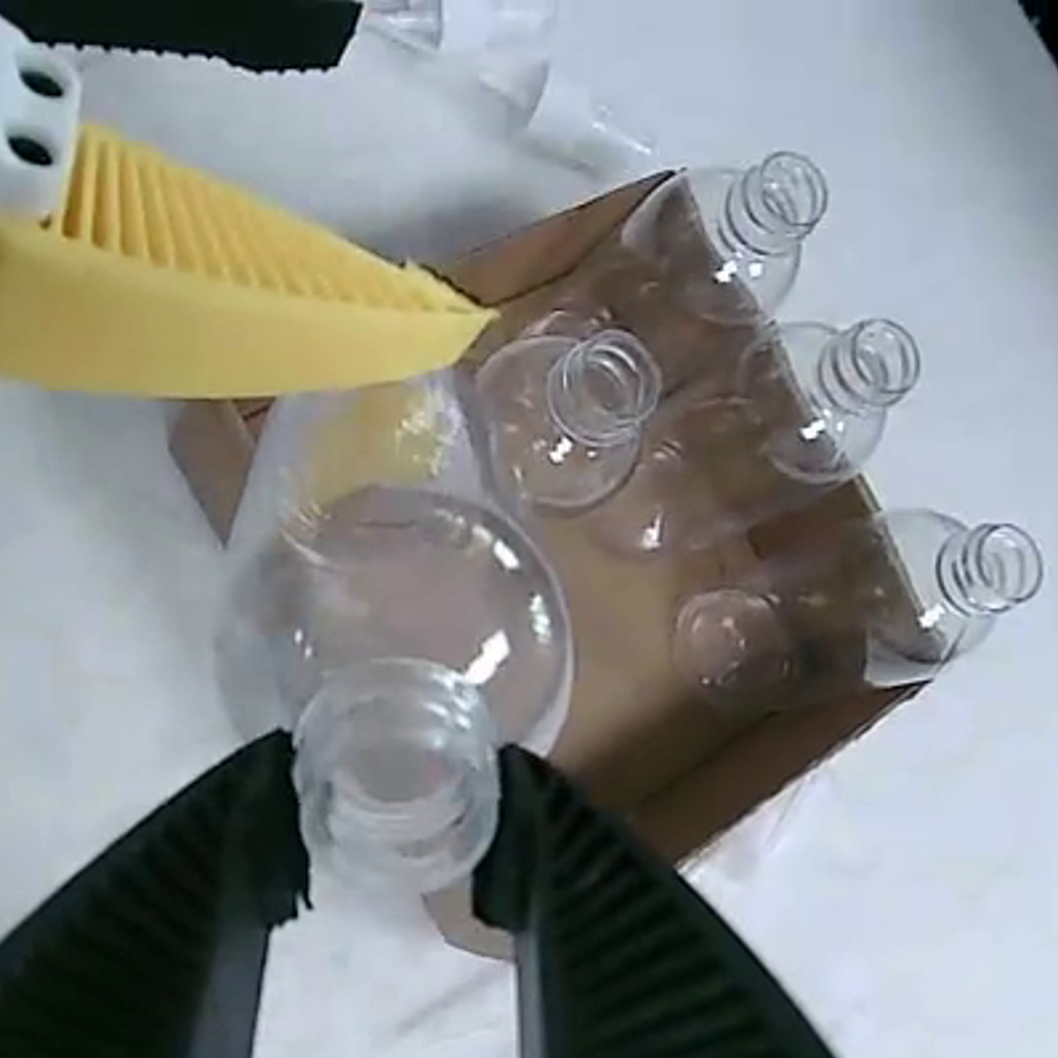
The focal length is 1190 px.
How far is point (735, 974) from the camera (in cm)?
9.9
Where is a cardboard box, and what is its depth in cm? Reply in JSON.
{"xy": [644, 742], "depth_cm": 35.7}
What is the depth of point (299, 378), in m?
0.16
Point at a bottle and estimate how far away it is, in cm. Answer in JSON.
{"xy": [567, 402], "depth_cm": 33.4}
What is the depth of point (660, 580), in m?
0.37
